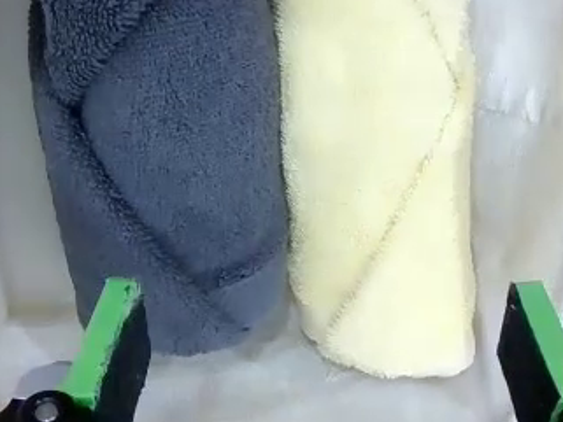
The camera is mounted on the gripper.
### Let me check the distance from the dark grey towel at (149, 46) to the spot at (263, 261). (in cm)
~9.1 cm

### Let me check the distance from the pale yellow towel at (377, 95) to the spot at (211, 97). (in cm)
~6.1 cm

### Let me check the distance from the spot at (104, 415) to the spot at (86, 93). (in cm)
~10.7 cm

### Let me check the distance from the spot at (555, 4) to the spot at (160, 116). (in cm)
~15.0 cm

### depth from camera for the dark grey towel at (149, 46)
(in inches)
~6.8 in

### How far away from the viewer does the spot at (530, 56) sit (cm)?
~23.1 cm

